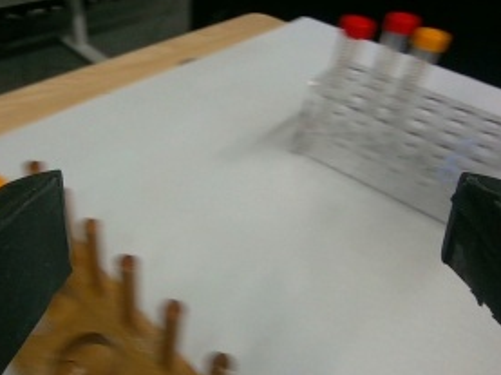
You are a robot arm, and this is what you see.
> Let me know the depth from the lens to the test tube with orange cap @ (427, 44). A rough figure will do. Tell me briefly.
Looks like 30 centimeters.
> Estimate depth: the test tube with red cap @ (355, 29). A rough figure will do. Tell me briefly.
About 29 centimeters.
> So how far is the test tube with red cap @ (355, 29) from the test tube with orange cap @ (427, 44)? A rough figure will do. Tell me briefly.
Around 6 centimeters.
